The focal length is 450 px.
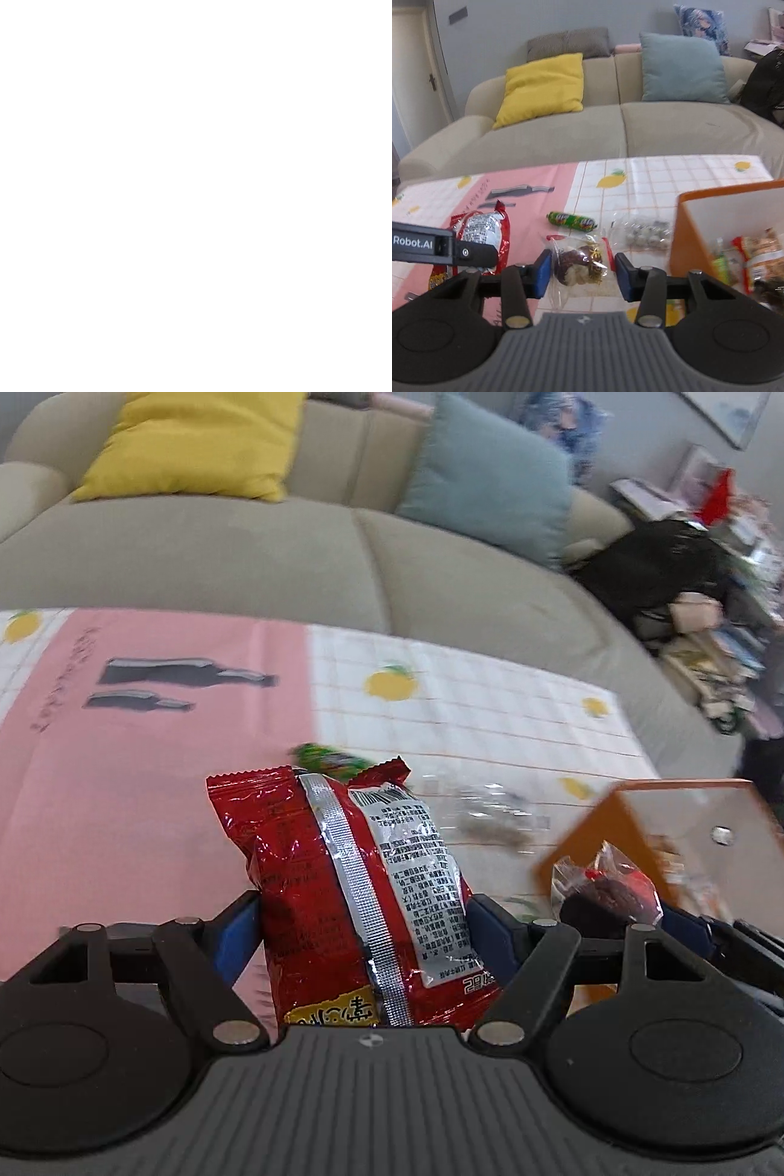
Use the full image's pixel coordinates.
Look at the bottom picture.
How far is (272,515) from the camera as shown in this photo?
0.713 metres

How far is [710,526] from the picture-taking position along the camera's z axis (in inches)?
47.18

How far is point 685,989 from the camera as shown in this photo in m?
0.062

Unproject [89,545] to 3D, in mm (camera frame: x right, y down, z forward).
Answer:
(-462, -376, 507)

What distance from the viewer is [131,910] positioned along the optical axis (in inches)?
9.56

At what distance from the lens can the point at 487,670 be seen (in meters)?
0.582

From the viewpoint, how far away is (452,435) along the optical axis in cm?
87.7

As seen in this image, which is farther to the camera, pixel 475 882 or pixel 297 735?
pixel 297 735

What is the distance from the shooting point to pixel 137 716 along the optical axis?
34.4cm

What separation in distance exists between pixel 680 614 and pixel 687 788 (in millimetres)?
841

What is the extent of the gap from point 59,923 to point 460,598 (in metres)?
0.722

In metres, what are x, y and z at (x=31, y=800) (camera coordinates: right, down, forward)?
(-0.270, 0.010, 0.258)

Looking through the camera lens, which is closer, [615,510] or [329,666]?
[329,666]

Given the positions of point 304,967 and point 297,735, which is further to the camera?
point 297,735

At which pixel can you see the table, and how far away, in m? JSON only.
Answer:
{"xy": [127, 779], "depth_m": 0.302}

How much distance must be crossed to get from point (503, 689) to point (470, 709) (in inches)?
3.51

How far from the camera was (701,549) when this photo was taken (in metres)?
0.853

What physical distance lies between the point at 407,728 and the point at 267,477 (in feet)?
2.313
